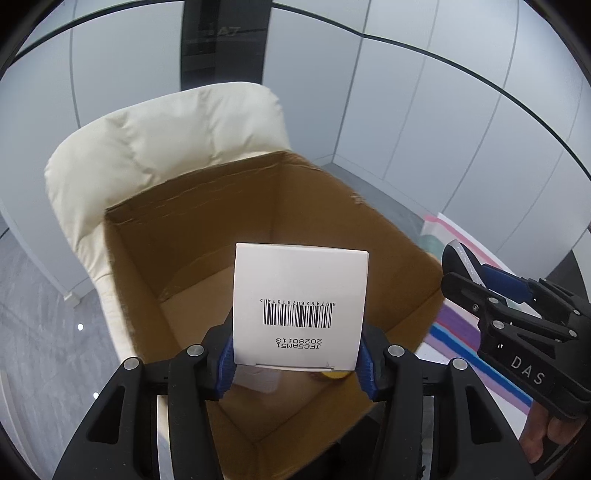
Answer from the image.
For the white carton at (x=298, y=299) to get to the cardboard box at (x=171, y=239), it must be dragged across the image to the left.
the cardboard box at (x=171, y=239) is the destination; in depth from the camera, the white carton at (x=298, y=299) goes farther
